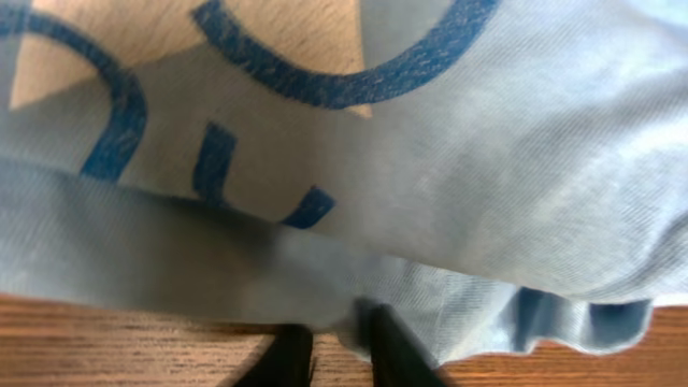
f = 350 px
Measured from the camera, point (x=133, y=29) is 0.07 metres away.
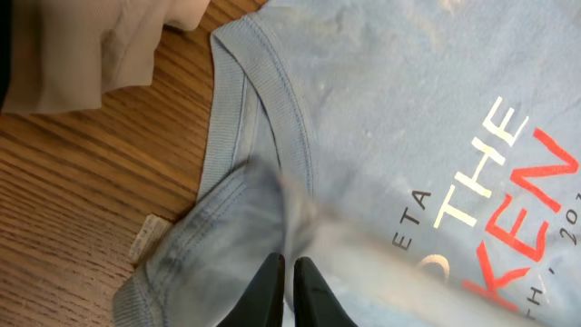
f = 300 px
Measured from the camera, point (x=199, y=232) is 0.16 metres away.
